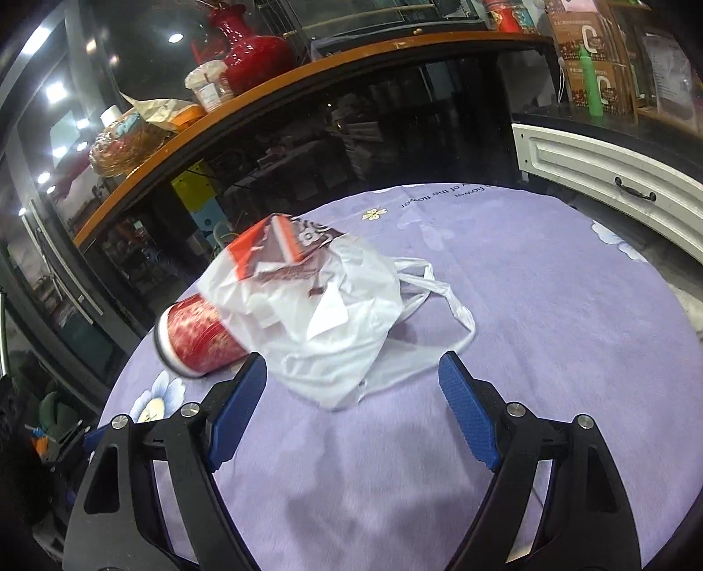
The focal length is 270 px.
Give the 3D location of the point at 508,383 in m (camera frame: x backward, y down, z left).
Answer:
(-0.142, 0.063, -0.099)

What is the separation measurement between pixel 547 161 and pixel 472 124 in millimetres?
768

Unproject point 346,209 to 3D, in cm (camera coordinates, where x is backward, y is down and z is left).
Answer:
(-45.6, -12.9, 0.9)

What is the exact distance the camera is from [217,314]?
209 millimetres

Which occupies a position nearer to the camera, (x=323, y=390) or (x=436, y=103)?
(x=323, y=390)

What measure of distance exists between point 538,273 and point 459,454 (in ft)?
0.524

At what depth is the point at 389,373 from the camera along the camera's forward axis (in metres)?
0.188

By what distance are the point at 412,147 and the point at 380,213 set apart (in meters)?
1.222

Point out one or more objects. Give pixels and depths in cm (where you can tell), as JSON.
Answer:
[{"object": "white drawer cabinet", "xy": [615, 189]}, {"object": "bag", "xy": [321, 316], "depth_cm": 17.1}, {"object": "canister", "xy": [198, 338], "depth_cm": 21.0}]

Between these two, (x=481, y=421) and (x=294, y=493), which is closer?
(x=481, y=421)

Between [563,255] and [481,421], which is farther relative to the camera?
[563,255]

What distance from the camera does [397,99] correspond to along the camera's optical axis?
1534 millimetres

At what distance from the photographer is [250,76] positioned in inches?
21.92

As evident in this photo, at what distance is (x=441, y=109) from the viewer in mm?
1150

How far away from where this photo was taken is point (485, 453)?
0.063 m

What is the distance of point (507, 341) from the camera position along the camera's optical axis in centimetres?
16.4

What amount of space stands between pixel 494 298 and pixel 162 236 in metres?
1.036

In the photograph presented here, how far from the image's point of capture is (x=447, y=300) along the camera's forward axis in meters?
0.217
